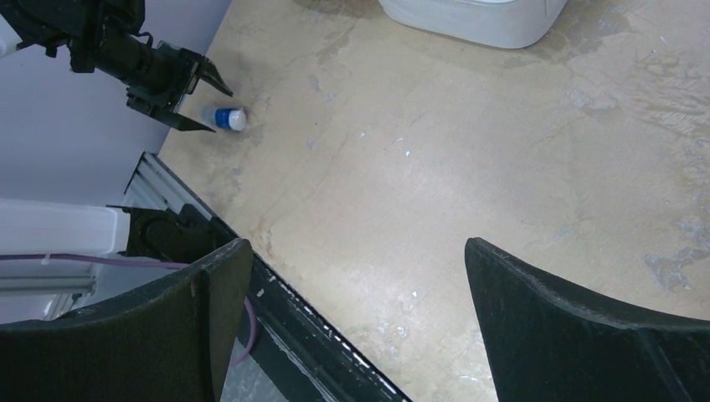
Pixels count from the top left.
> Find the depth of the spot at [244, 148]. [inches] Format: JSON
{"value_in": 23.1}
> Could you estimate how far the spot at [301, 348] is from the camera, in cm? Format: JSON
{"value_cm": 46.9}
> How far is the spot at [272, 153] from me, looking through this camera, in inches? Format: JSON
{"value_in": 21.8}
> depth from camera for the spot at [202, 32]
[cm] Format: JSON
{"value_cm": 68.2}
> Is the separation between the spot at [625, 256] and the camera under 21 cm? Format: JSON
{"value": false}
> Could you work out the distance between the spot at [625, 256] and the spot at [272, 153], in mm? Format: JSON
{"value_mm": 456}
